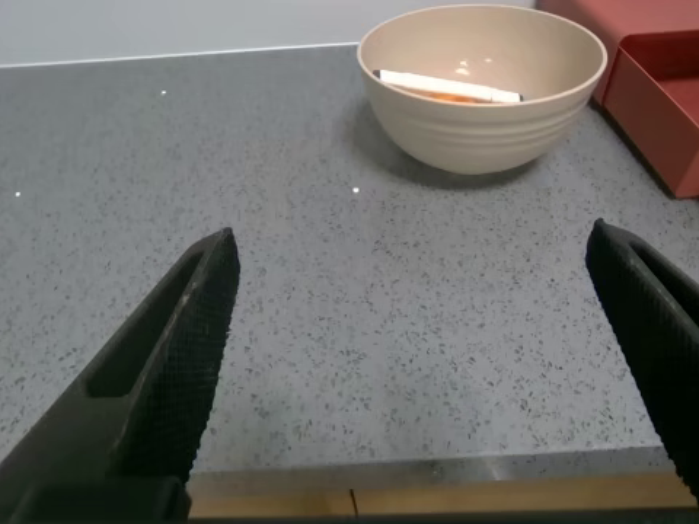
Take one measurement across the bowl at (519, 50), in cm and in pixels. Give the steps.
Actual size ≈ 16.4 cm
Edges: (366, 90), (591, 90)
Size in the image = 591 - 366 = 225 px
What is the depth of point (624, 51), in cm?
43.6
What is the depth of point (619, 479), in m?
0.27
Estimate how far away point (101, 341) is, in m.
0.31
